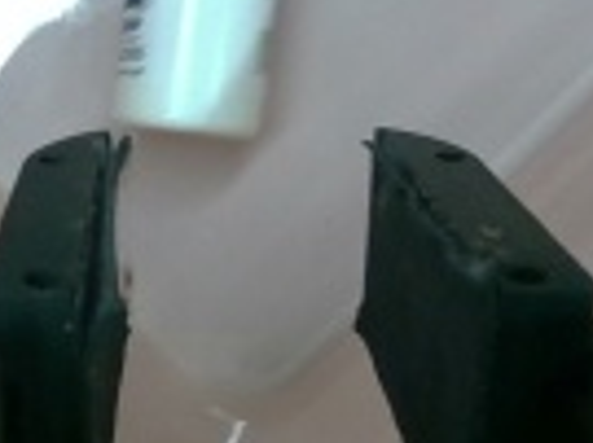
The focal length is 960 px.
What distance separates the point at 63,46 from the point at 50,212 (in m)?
0.133

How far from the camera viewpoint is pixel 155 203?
0.216 meters

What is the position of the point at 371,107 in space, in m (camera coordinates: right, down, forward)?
(0.016, -0.026, 0.219)

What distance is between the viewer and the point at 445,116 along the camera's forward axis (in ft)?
0.723

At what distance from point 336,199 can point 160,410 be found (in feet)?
0.206

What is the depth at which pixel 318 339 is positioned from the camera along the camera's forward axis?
0.729 feet

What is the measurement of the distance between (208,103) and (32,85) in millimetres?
50

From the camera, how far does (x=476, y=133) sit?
0.221m

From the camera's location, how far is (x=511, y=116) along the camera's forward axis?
222 millimetres

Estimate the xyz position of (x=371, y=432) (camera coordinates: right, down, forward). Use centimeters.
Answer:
(1.6, 4.8, 22.6)

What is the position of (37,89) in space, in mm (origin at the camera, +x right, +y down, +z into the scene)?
(-59, -30, 211)

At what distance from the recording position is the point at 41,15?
0.210 m

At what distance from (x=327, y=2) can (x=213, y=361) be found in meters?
0.086

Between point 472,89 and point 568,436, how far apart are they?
15.7 centimetres

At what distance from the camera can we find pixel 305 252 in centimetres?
22.0

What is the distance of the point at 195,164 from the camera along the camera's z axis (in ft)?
0.709

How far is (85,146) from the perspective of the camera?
0.339ft

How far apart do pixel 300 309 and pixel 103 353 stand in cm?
14.0
